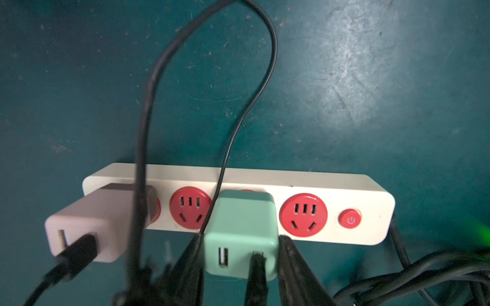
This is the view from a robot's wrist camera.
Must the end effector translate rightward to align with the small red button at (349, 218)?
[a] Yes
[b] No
[a] Yes
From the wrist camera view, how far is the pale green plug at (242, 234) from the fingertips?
1.1 cm
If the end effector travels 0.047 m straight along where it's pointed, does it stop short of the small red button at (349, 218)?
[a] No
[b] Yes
[a] No
